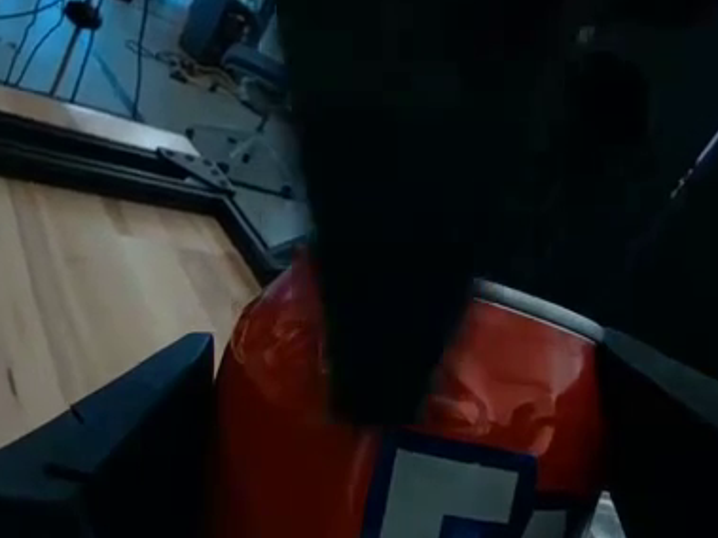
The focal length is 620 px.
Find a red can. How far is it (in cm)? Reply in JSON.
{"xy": [438, 504], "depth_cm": 7.9}
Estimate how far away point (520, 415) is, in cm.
8.2
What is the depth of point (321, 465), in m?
0.080
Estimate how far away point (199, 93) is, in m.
3.773
